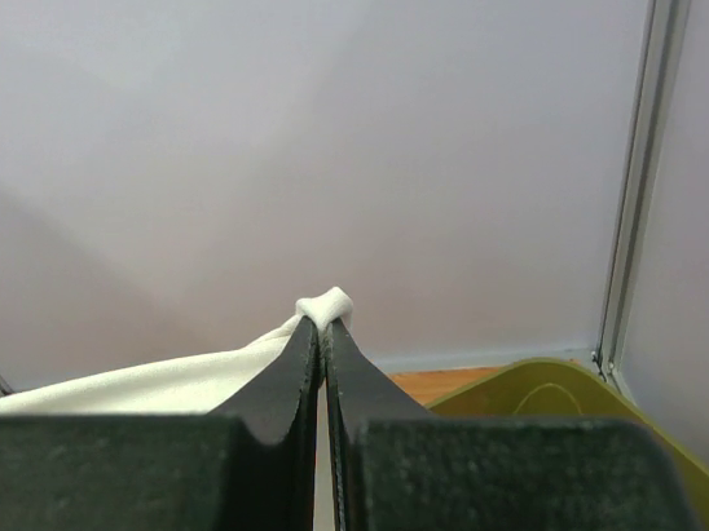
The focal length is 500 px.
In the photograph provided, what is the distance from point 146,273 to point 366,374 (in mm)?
811

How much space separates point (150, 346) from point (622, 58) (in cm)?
87.7

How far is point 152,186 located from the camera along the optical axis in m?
0.73

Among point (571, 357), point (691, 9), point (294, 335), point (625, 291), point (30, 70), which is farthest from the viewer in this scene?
point (571, 357)

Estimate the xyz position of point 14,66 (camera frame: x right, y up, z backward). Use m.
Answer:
(-0.449, 0.263, -0.626)

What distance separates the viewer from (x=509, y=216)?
2.421 feet

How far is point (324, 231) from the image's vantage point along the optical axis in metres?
0.77

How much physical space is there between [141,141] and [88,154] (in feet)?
0.29

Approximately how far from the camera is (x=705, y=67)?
0.53 m

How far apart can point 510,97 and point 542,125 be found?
0.06 meters

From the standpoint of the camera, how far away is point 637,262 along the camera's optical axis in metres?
0.74

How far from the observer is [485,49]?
60.2 centimetres

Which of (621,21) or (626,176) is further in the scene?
(626,176)

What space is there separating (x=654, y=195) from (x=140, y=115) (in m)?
0.69

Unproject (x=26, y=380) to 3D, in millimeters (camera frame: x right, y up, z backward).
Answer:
(-688, -242, -1009)

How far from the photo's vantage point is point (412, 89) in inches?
24.91

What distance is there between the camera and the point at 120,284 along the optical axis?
844 mm

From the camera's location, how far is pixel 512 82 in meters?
0.62

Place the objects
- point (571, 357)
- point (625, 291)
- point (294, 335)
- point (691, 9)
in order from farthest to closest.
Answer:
point (571, 357) > point (625, 291) > point (691, 9) > point (294, 335)

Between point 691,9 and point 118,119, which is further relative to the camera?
point 118,119

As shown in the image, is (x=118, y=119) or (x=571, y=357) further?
(x=571, y=357)

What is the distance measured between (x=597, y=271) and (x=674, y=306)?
0.500ft

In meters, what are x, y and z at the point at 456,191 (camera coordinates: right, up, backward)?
(0.143, 0.105, -0.717)
